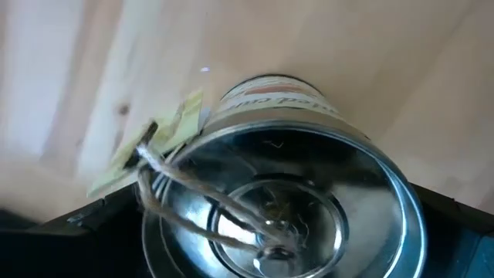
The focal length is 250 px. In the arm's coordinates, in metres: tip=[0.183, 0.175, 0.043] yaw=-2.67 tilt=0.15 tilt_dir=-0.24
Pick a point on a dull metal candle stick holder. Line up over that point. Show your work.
Dull metal candle stick holder: at (293, 185)
Spot straight below the gripper: (271, 185)
Gap right in the image ≈ 0.006 m
Gap up in the image ≈ 0.017 m
Image right, in the arm's axes = (cos(yaw), sin(yaw)) = (cos(-2.67), sin(-2.67)) = (-0.891, -0.454)
Image up, in the arm's axes = (-sin(yaw), cos(yaw)) = (0.454, -0.891)
Move = gap right × image right + gap up × image up = 0.006 × (-0.891, -0.454) + 0.017 × (0.454, -0.891) = (0.002, -0.018) m
Goal = tip + move = (0.183, 0.175) + (0.002, -0.018) = (0.185, 0.157) m
Distance to move = √(0.002² + (-0.018)²) = 0.018 m
Lined up before moving (within 0.02 m)? 0.018 < 0.02, so yes
